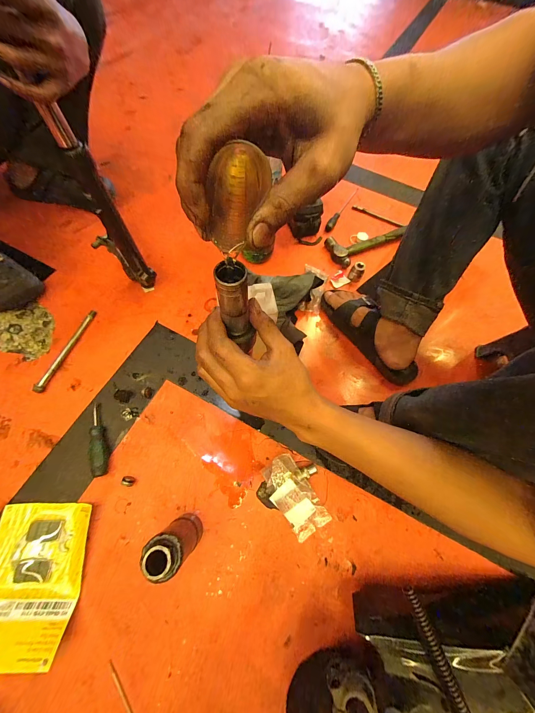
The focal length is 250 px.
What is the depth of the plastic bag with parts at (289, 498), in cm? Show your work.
Opposite edges: (271, 461), (330, 521)
Physical size: about 15.2 cm
Size in the image = sqrt((330 - 271)^2 + (521 - 461)^2) = 84 px
Depth = focal length * physical size / size in the image = 250 * 15.2 / 84 = 45.2 cm
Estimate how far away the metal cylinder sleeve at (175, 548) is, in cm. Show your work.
Opposite edges: (195, 514), (146, 579)
Physical size: about 11.7 cm
Size in the image = sqrt((195 - 146)^2 + (579 - 514)^2) = 81 px
Depth = focal length * physical size / size in the image = 250 * 11.7 / 81 = 36.1 cm
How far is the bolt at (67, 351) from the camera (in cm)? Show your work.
Opposite edges: (96, 312), (35, 393)
Physical size: about 21.8 cm
Size in the image = sqrt((96 - 35)^2 + (393 - 312)^2) = 101 px
Depth = focal length * physical size / size in the image = 250 * 21.8 / 101 = 54.0 cm
